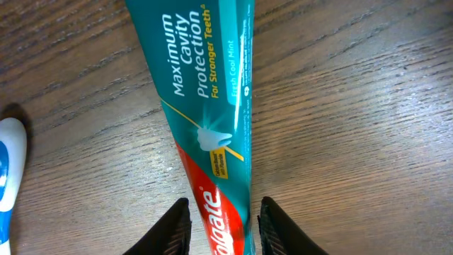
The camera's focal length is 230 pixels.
If I tell someone standing where the camera is to look right of the blue-white toothbrush located at (13, 135) to find the toothpaste tube located at (195, 32), is that correct advice?
Options: yes | no
=> yes
Judging by the camera image, is 'the gripper is not to the left of the blue-white toothbrush located at (13, 135)' false or true?
Options: true | false
=> true
Reading the photo as a north-up map, which of the toothpaste tube located at (195, 32) or the blue-white toothbrush located at (13, 135) would you reach first when walking in from its southern edge?
Options: the blue-white toothbrush | the toothpaste tube
=> the blue-white toothbrush
If someone said the toothpaste tube located at (195, 32) is farther from the camera than the blue-white toothbrush located at (13, 135), would they be wrong or right?
Options: right | wrong
=> wrong
